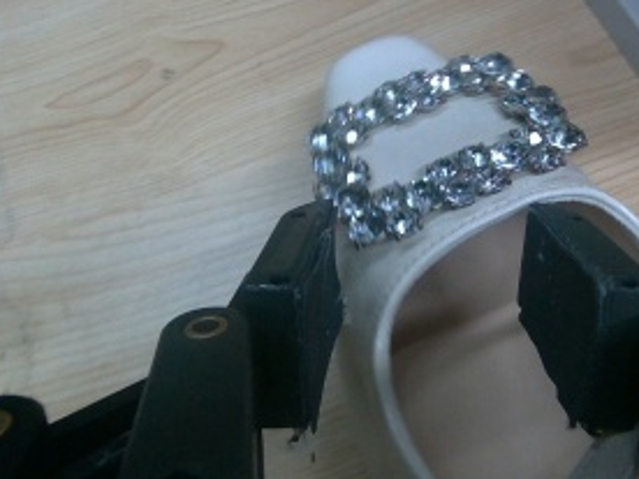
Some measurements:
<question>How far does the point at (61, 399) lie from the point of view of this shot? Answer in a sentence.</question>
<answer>Along the camera's viewing axis, the point at (61, 399) is 0.147 m out.</answer>
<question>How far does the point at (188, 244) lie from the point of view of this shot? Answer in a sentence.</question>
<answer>Along the camera's viewing axis, the point at (188, 244) is 0.156 m out.</answer>
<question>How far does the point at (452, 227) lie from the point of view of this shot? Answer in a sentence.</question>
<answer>Along the camera's viewing axis, the point at (452, 227) is 0.091 m out.</answer>
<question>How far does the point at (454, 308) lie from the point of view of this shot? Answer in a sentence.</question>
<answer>Along the camera's viewing axis, the point at (454, 308) is 0.136 m out.</answer>
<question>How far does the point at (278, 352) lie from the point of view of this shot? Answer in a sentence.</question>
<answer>Along the camera's viewing axis, the point at (278, 352) is 0.077 m out.</answer>
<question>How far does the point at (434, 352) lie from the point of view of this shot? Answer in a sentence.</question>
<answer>Along the camera's viewing axis, the point at (434, 352) is 0.133 m out.</answer>
